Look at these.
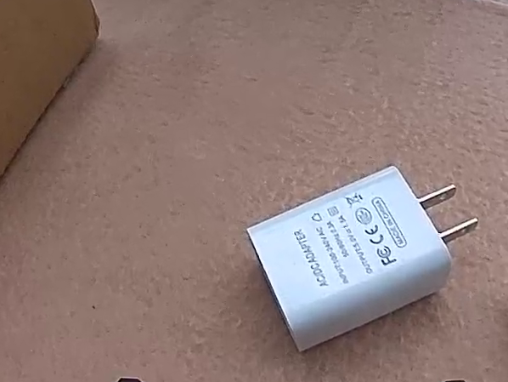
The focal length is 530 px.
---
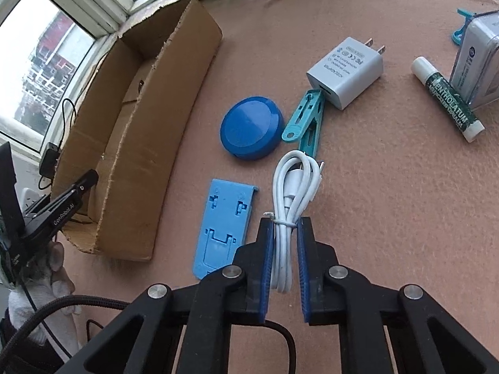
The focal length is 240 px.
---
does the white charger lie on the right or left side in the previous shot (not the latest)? right
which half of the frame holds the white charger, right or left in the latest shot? right
